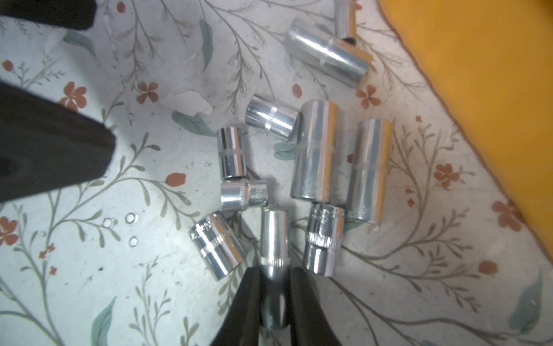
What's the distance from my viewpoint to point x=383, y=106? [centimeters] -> The camera is 11.6 cm from point x=383, y=106.
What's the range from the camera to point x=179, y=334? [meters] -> 0.098 m.
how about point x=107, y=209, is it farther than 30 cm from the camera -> no
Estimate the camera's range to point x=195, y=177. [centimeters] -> About 11.1 cm from the camera.
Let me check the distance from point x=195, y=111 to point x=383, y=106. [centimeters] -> Just about 11.3 cm.
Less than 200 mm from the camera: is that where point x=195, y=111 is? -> yes
